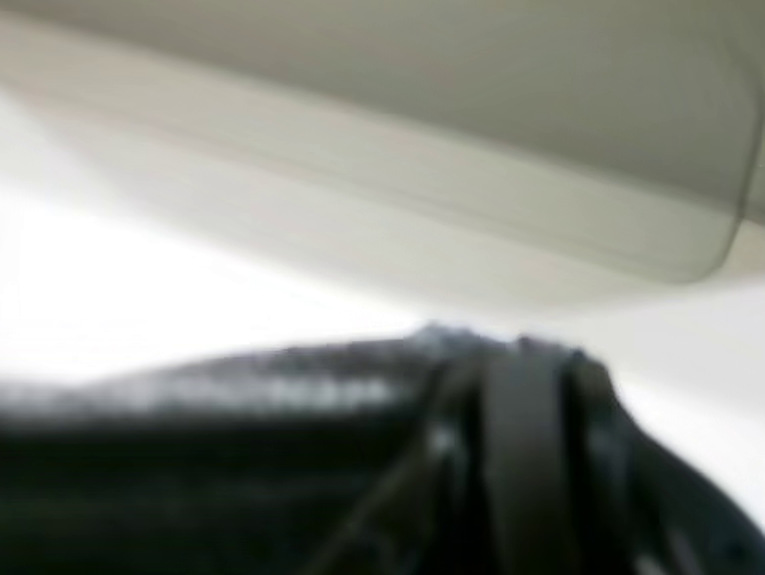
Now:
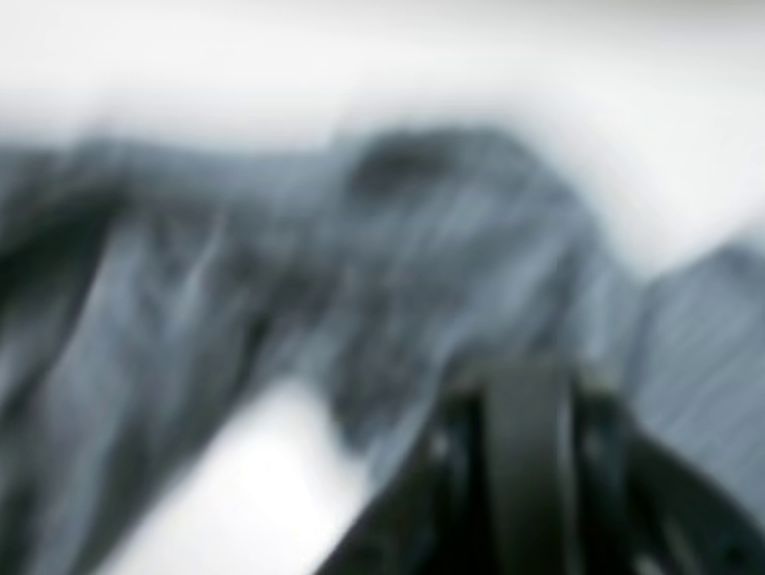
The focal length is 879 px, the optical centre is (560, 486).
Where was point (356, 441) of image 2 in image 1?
out of view
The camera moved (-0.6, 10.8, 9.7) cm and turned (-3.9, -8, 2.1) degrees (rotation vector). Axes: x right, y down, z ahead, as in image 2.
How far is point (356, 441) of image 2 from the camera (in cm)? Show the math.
Same point in image 1: out of view, so can't triangulate
Depth by eye ~ 31.0 cm
